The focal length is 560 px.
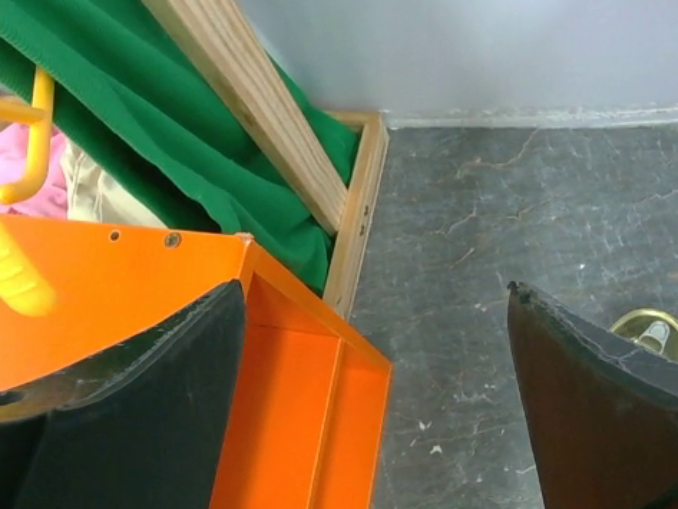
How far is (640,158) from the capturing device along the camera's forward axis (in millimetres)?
560

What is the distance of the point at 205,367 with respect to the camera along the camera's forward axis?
0.12m

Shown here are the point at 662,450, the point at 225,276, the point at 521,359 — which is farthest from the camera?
the point at 225,276

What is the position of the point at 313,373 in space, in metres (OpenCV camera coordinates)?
(-0.017, 0.081, 0.387)

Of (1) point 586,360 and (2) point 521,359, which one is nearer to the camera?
(1) point 586,360

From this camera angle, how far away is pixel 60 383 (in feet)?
0.29

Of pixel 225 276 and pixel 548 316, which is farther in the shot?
pixel 225 276

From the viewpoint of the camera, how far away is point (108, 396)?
8.1 cm

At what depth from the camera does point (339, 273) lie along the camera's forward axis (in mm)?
556

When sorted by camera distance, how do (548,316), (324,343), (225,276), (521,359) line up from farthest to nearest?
(324,343) > (225,276) > (521,359) > (548,316)

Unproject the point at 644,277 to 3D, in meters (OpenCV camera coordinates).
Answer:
(0.295, 0.022, 0.519)

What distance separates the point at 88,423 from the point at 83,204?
2.088 ft

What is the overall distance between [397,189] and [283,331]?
277 millimetres

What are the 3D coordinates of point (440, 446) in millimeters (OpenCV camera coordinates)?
(96, 179, 522)

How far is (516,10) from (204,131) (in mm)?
295

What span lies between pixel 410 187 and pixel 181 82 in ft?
1.15

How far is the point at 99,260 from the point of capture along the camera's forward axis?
0.27 metres

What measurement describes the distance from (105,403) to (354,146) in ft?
1.81

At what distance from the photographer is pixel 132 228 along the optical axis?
0.27 metres

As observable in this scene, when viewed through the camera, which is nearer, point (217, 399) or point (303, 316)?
point (217, 399)

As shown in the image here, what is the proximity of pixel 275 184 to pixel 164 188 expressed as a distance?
0.529 feet

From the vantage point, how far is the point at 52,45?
0.699 ft

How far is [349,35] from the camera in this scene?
0.52 metres
